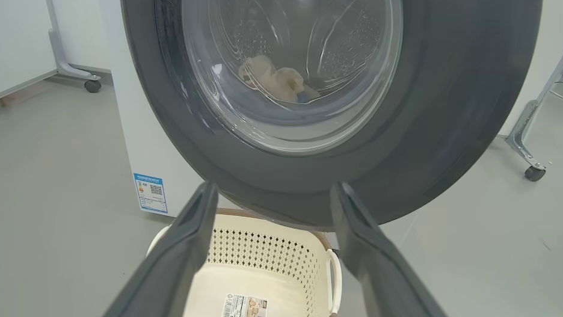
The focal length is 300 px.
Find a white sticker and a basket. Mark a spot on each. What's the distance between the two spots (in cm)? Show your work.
White sticker: pixel (245, 308), depth: about 54.9 cm
Basket: pixel (269, 262), depth: about 60.3 cm
Offset across the image: about 8.0 cm
Depth offset = 60.3 - 54.9 = 5.4 cm
Straight-line distance = sqrt(offset across the image^2 + depth offset^2) = sqrt(8.0^2 + 5.4^2) = 9.7 cm
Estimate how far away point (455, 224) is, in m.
0.804
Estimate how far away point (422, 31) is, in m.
0.249
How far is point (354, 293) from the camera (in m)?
0.601
